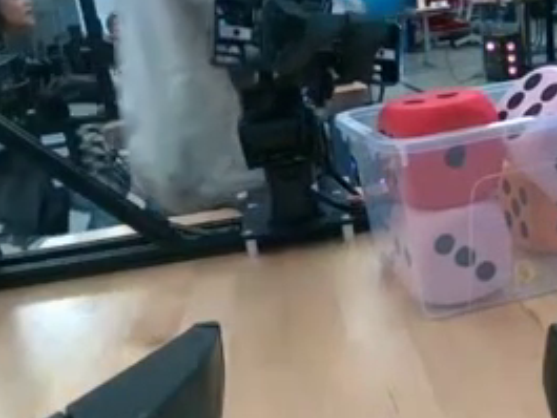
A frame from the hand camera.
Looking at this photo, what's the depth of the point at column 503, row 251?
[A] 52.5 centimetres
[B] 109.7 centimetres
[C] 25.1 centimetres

A

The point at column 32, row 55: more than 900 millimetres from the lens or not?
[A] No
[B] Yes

B

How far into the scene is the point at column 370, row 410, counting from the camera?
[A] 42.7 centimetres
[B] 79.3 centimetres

A

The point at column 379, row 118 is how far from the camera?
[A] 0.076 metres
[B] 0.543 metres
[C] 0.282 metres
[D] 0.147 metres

B

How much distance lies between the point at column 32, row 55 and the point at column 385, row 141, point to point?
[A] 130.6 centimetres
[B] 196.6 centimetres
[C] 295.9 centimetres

B

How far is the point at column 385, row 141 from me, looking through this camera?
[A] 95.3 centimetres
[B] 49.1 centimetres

B

